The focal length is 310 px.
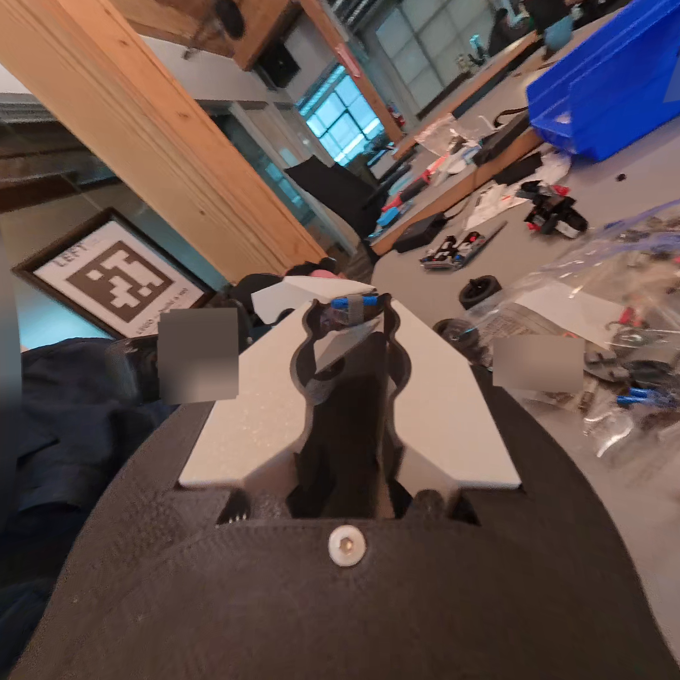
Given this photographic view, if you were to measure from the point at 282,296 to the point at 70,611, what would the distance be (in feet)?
0.560

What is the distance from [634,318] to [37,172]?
11.850 feet

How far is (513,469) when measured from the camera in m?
0.065

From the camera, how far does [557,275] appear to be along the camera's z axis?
0.263 meters

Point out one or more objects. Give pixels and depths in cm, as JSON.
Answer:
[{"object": "blue pin", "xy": [369, 301], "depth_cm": 15.6}, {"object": "grey table", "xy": [640, 542], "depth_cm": 13.5}]

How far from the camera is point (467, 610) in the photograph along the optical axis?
0.043 meters

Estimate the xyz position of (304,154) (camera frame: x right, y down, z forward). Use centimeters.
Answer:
(-55.7, -300.3, 488.9)

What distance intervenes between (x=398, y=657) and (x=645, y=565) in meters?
0.161

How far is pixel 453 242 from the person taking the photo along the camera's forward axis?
1.569 feet

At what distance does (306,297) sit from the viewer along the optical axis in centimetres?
18.7

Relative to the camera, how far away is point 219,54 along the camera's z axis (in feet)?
13.473

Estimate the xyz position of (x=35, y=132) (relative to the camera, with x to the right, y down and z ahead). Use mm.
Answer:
(-2193, -1511, 2280)

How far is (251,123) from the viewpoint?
3.880 m

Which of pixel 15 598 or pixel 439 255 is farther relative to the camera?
pixel 439 255

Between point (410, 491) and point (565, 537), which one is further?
point (410, 491)

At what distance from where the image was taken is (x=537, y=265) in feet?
1.016

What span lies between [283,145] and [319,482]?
528.0cm

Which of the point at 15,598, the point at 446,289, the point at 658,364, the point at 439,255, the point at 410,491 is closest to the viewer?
the point at 410,491
